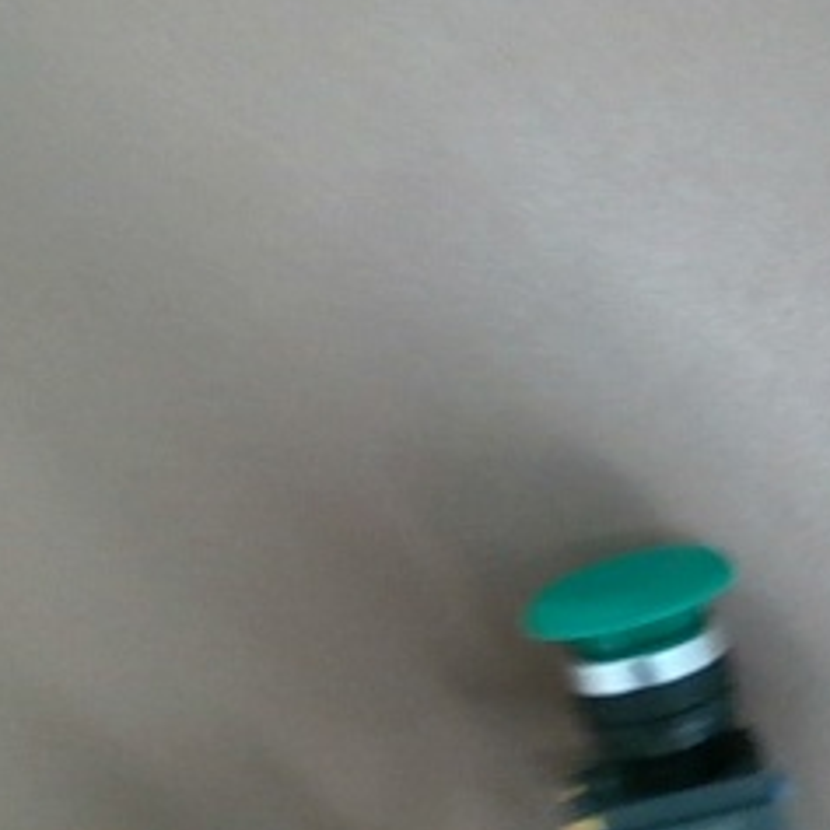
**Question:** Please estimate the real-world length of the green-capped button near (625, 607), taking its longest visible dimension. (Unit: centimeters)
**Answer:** approximately 3.7 cm

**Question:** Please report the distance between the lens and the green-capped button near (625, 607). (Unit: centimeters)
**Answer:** approximately 23.4 cm

